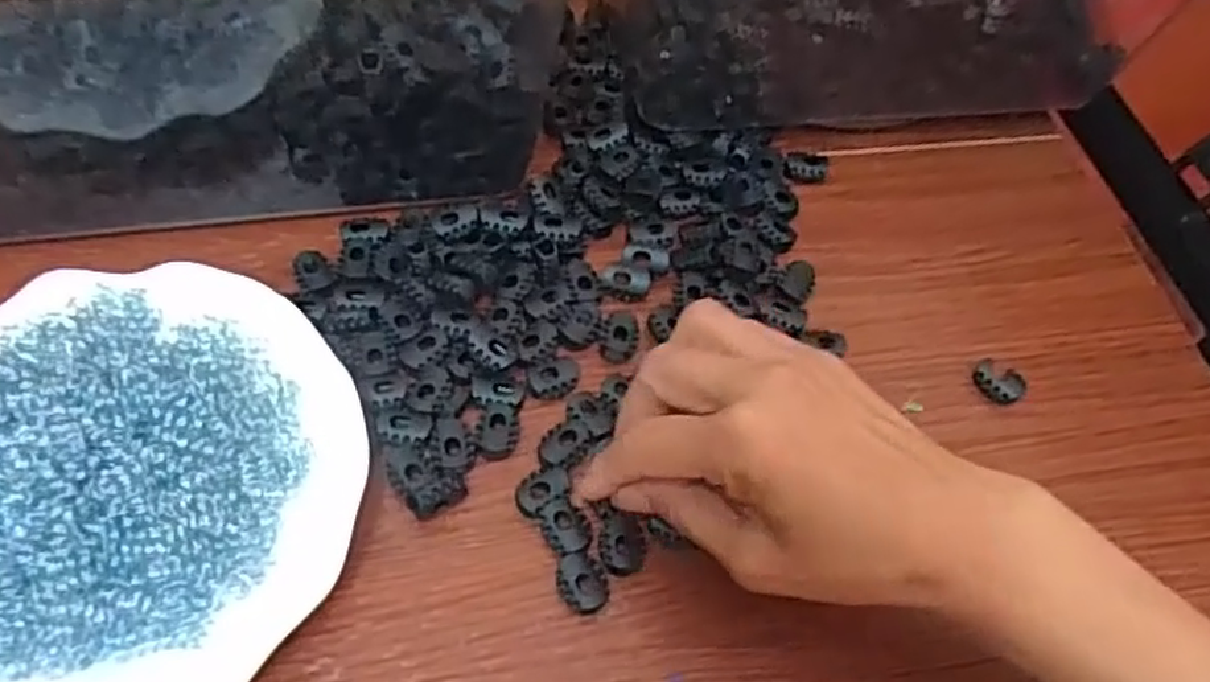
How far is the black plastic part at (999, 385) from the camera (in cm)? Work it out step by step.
Edges: (971, 371), (1025, 394)
Real size ≈ 2.7 cm
Apparent size = √((1025 - 971)² + (394 - 371)²) = 59 px
Focal length ≈ 920 px
Distance = focal length · real size / apparent size = 920 · 2.7 / 59 = 42.1 cm
